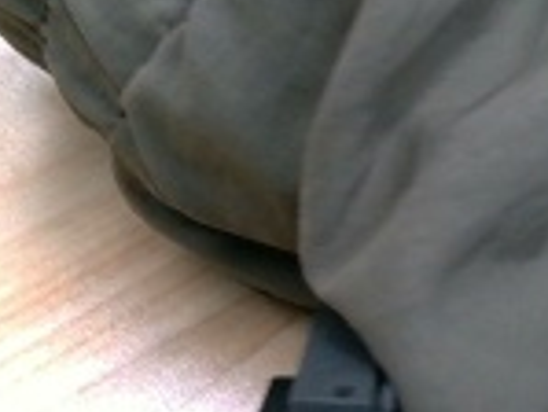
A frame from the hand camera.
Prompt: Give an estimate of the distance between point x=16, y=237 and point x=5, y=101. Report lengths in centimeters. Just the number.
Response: 2.4

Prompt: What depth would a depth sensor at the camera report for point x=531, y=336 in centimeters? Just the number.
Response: 8.7

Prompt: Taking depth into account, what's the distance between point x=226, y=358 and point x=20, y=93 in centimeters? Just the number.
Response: 5.4

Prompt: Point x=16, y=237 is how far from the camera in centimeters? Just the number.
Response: 12.1

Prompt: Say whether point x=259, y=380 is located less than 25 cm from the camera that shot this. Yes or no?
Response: yes

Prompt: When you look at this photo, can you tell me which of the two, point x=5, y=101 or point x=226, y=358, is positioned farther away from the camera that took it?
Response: point x=5, y=101

